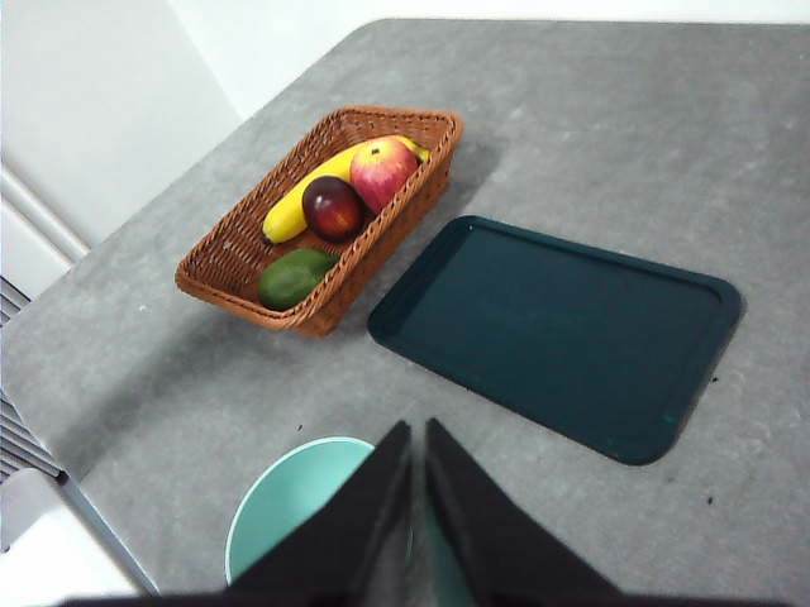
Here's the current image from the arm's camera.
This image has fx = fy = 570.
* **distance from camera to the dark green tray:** 44.6 cm
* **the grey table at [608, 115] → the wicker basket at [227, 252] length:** 42.3 cm
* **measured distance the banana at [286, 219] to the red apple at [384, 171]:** 11.7 cm
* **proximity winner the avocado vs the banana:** the avocado
